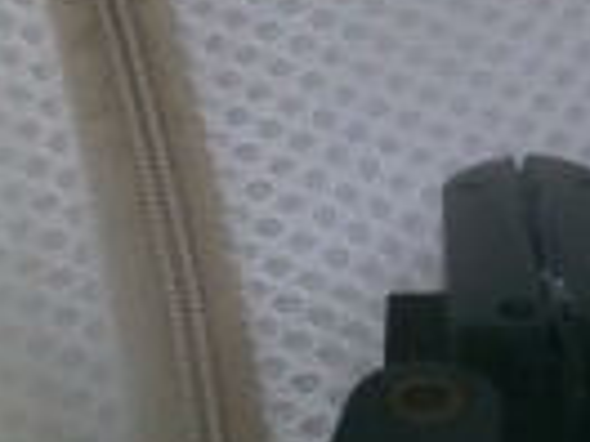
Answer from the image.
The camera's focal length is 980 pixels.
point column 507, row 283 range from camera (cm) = 8
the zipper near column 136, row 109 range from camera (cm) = 12
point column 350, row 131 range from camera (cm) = 12
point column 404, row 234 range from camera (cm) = 11
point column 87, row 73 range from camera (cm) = 12
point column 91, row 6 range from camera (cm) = 12
